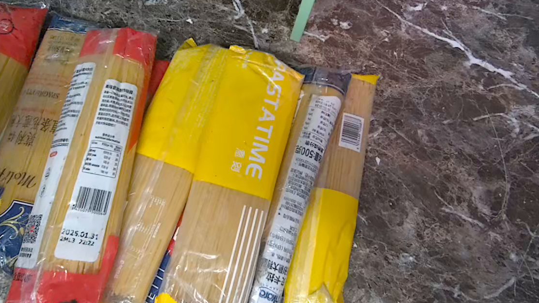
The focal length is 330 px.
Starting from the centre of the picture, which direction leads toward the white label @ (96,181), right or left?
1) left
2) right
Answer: 1
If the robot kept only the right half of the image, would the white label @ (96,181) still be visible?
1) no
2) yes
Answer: 1
